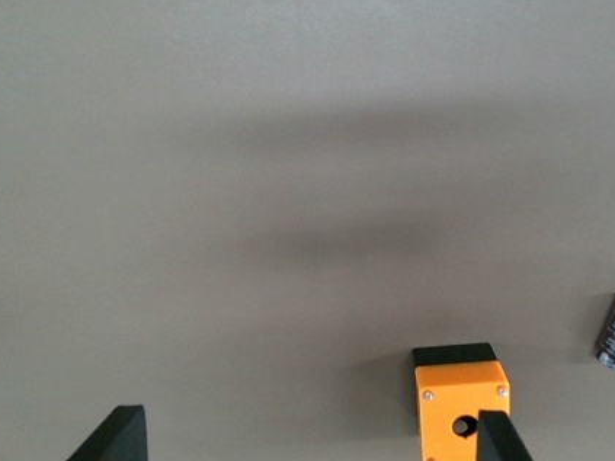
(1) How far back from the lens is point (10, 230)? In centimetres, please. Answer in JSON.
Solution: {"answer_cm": 49.4}
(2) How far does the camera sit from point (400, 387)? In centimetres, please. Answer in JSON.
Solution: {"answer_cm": 51.3}
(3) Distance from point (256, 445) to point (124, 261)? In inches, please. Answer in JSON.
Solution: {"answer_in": 8.5}
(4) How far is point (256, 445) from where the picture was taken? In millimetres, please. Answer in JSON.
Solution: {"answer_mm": 545}
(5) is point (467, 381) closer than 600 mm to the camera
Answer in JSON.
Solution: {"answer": true}
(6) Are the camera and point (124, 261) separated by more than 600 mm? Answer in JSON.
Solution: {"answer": false}
